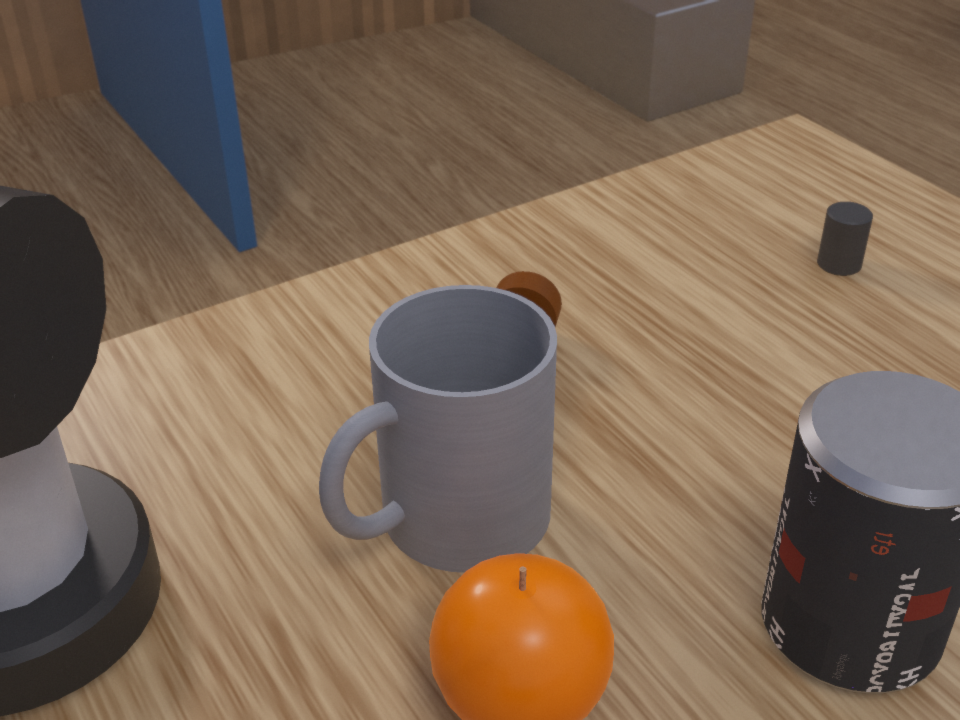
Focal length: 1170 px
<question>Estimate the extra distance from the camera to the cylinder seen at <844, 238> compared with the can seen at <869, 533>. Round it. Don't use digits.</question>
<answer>Twenty-seven centimetres</answer>
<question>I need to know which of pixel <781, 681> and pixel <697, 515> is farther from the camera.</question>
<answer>Pixel <697, 515></answer>
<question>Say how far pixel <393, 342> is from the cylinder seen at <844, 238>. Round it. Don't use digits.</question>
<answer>Thirty-one centimetres</answer>
